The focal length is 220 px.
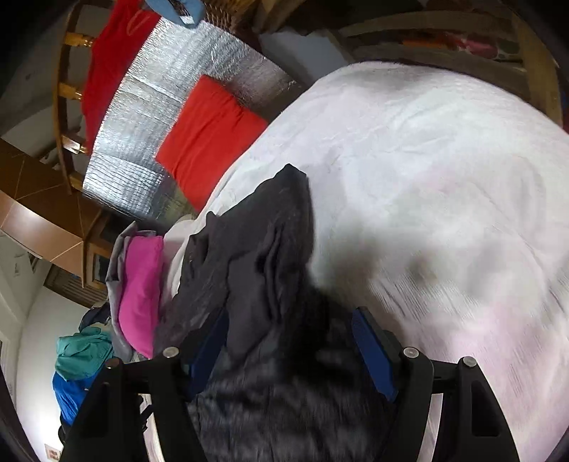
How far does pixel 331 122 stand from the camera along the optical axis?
282mm

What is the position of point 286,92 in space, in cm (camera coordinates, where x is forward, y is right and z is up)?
(69.6, -0.8, 61.3)

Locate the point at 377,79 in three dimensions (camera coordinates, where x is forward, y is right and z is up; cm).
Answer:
(24.4, 14.1, 26.8)

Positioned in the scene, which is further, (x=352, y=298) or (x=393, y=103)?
(x=393, y=103)

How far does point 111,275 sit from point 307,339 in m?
0.620

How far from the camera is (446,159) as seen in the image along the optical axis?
5.38 inches

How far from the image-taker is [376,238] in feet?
0.550

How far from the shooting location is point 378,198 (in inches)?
7.03

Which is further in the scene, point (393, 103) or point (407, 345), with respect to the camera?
point (393, 103)

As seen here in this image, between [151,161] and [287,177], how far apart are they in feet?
2.848

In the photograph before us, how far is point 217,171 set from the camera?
0.637 meters

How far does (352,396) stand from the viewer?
4.38 inches

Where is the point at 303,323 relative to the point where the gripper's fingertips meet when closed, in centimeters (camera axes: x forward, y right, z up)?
(2.6, 1.0, -1.9)

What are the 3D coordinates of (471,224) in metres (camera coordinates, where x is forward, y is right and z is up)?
(0.110, 0.126, 0.017)

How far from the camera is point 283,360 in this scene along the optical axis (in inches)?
5.92

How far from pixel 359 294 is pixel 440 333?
0.072 metres

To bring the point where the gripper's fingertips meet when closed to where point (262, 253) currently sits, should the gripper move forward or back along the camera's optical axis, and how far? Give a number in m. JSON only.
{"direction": "forward", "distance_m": 0.060}

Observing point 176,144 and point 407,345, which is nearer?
point 407,345

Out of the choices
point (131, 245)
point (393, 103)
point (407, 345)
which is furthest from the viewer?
point (131, 245)

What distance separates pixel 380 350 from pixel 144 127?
1.015 metres

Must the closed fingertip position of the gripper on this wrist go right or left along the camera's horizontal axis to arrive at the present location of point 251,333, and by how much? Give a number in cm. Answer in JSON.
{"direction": "left", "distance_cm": 3.1}

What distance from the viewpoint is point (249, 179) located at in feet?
1.416

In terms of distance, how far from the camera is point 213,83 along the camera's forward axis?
0.583m

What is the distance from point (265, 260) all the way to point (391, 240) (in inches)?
4.13

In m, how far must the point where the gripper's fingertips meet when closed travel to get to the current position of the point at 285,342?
0.037

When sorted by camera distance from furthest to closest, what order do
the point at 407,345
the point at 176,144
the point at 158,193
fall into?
the point at 158,193 → the point at 176,144 → the point at 407,345

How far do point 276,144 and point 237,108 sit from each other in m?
0.329
